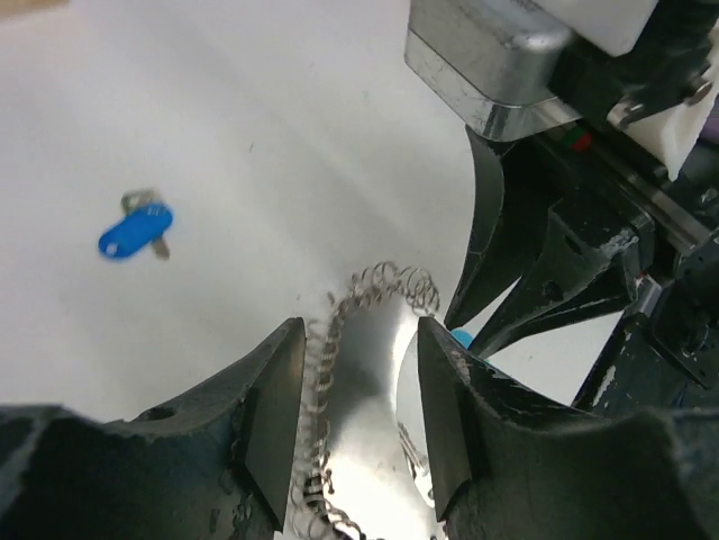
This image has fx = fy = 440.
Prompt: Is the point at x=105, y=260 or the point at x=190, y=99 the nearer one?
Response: the point at x=105, y=260

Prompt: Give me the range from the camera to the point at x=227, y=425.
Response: ~67 millimeters

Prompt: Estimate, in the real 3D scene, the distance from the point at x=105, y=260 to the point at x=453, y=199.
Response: ~270 millimeters

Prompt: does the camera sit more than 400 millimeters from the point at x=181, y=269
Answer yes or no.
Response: no

